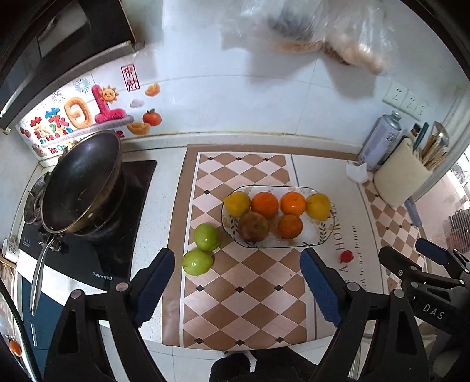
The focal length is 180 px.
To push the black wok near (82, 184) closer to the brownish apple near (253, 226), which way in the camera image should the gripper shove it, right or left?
right
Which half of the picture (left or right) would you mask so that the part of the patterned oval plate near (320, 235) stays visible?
left
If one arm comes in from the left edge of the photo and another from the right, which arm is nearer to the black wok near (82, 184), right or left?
left
